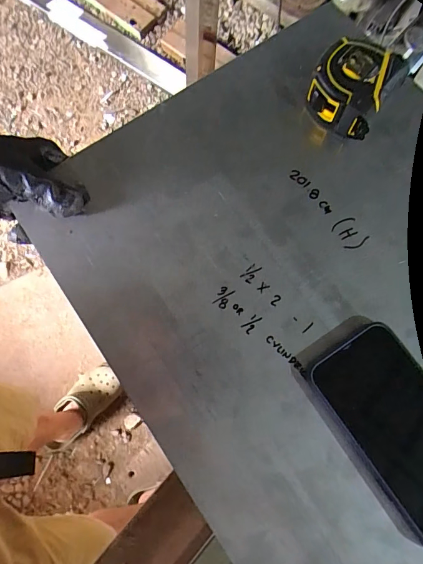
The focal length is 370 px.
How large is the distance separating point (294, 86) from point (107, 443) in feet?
3.51

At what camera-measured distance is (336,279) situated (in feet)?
0.97

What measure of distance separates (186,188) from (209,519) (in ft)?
0.84

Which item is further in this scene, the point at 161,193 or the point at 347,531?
the point at 161,193

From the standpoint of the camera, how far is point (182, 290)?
11.78 inches

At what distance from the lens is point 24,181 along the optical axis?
0.29m

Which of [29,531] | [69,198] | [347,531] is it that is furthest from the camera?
[29,531]

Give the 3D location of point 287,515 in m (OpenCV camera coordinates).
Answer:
(0.054, 0.164, 0.259)

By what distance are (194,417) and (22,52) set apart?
1.62 m

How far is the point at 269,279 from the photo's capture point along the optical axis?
29.9 centimetres

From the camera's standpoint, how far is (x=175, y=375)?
28.3 centimetres

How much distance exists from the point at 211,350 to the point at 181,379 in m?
0.03

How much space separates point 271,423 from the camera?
0.27 m

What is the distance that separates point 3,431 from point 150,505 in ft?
1.17

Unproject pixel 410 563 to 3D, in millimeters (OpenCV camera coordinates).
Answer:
(135, 191, 250)

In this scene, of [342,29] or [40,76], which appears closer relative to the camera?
[342,29]

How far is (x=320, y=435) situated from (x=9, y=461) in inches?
16.37

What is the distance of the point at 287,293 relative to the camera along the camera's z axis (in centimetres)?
29.6

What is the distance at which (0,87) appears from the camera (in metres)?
1.37

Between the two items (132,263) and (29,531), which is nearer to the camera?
(132,263)

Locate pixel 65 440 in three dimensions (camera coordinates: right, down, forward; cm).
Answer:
(-41.3, 45.0, 104.7)

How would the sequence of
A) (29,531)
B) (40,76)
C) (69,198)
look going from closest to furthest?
(69,198) < (29,531) < (40,76)

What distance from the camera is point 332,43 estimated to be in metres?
0.32
